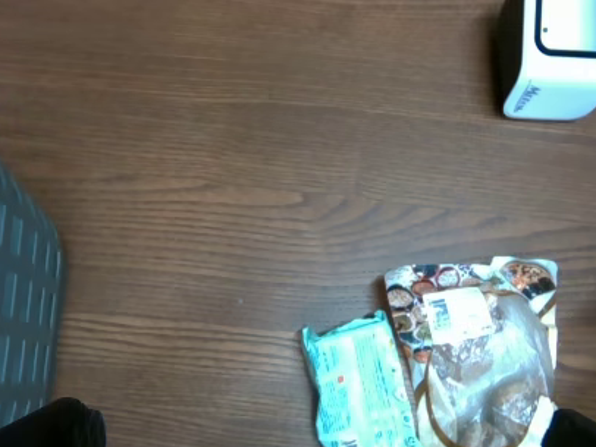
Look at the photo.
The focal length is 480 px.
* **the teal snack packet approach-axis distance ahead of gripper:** 196 mm
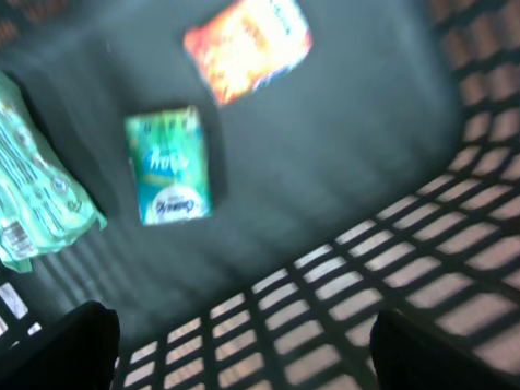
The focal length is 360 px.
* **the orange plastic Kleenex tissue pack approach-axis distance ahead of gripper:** 183 mm
